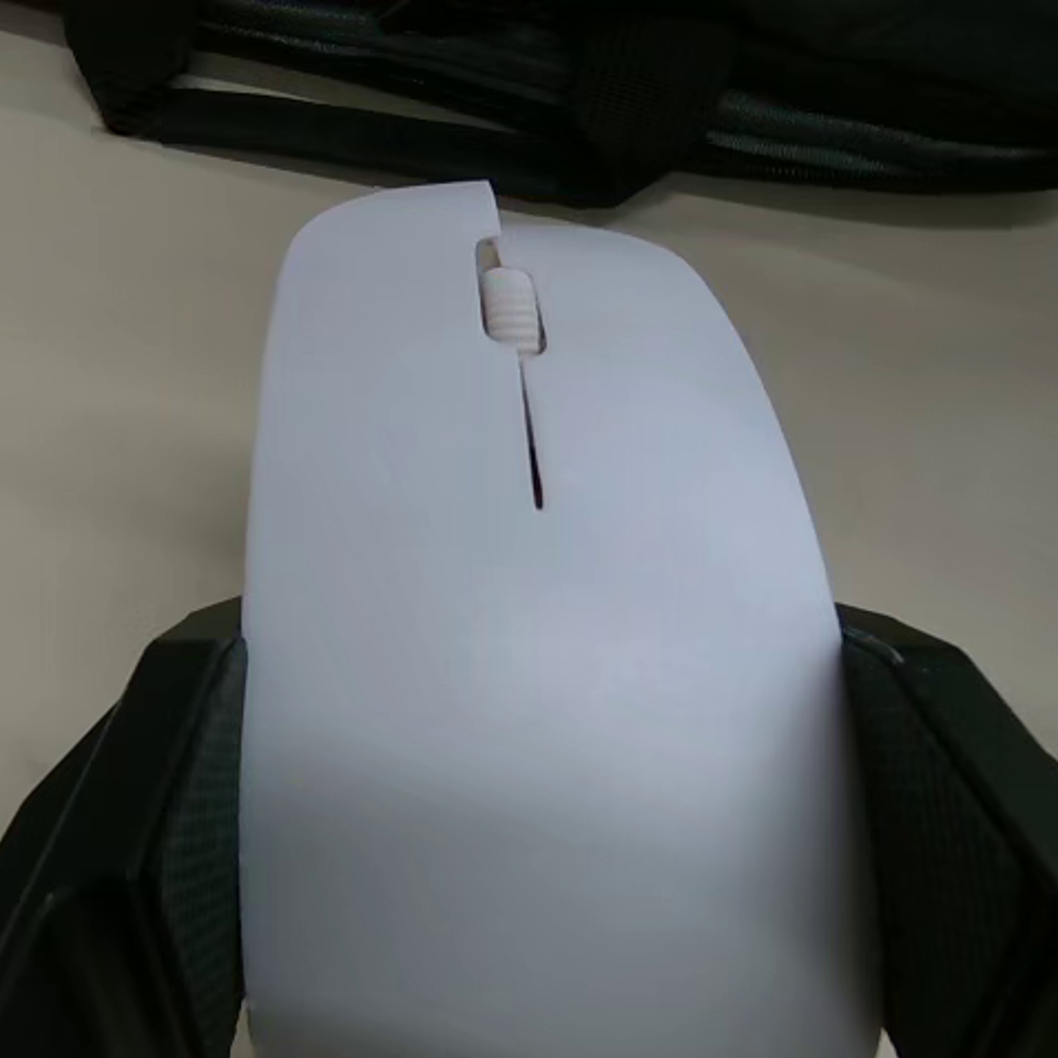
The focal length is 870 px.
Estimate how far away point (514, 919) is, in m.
0.070
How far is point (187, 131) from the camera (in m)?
0.229
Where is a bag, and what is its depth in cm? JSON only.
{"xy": [851, 94], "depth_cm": 21.0}
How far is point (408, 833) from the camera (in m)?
0.072
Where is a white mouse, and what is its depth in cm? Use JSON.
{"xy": [550, 824], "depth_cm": 7.1}
